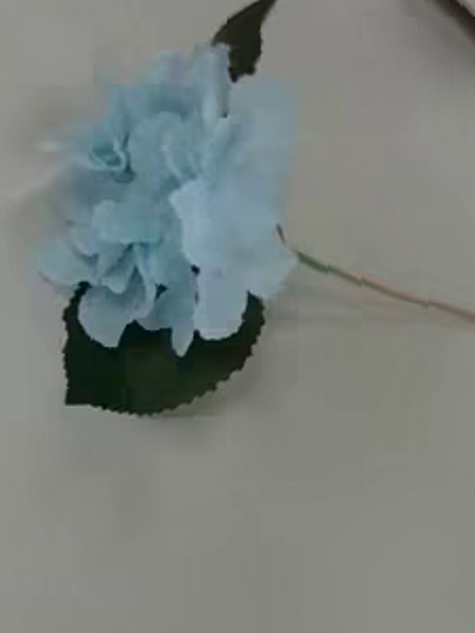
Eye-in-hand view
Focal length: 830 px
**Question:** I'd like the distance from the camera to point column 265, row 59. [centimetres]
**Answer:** 56.4 centimetres from the camera.

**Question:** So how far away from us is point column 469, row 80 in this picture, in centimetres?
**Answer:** I'd estimate 69.0 centimetres.

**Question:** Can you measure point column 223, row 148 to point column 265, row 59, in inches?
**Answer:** Roughly 9.8 inches in a straight line.

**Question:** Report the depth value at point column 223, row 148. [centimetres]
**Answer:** Its depth is about 33.7 centimetres.

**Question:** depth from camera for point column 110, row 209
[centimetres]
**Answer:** It's roughly 36.3 centimetres from the lens.

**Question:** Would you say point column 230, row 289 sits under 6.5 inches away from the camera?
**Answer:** No

